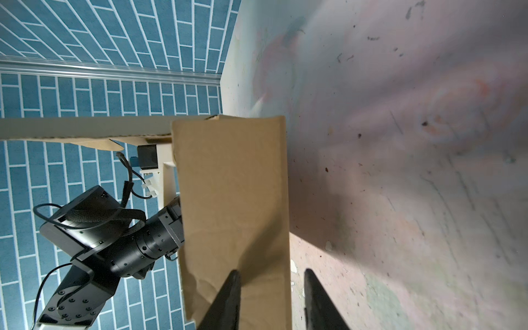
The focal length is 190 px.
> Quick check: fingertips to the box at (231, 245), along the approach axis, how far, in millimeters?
16
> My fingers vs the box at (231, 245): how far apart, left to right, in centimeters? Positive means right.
-2.0
